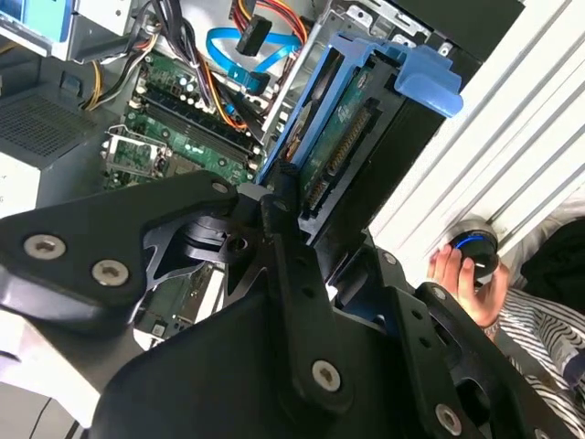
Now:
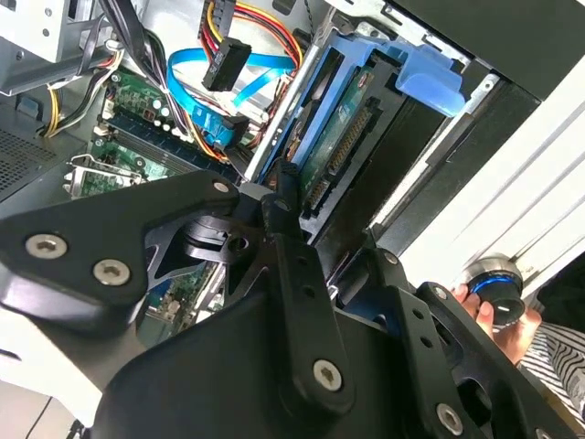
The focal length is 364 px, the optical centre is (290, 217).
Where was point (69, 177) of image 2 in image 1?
[106, 145]
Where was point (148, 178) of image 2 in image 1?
[172, 148]
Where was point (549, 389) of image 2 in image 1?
[533, 355]
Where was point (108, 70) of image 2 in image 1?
[143, 52]
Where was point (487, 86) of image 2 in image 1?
[444, 52]
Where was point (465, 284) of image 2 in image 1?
[448, 244]
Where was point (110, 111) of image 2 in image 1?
[143, 86]
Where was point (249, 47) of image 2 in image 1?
[270, 22]
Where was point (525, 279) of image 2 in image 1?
[500, 240]
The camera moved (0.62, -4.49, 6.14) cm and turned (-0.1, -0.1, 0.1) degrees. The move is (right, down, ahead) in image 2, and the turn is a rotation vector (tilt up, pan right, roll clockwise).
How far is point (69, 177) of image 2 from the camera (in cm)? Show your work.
Match in image 1: (106, 145)
Lens distortion: small
With the camera's turn undone = (106, 145) rotated by (0.1, 0.1, -0.1) degrees = (107, 145)
Shift in x = 107 − 69 = 38 px
Pixels from centre = 107 − 290 = -183 px
Depth = (focal length × move right − pixels from centre × move ahead) / shift = (364 × 0.62 − (-183) × 6.14) / 38 = (225.68 − (-1123.62)) / 38 = 1349.3 / 38 = 35.5 cm
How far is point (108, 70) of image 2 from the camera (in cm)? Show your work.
Match in image 1: (143, 52)
Lens distortion: small
With the camera's turn undone = (143, 52) rotated by (0.1, 0.1, -0.1) degrees = (143, 52)
Shift in x = 143 − 108 = 35 px
Pixels from centre = 143 − 290 = -147 px
Depth = (focal length × move right − pixels from centre × move ahead) / shift = (364 × 0.62 − (-147) × 6.14) / 35 = (225.68 − (-902.58)) / 35 = 1128.26 / 35 = 32.2 cm
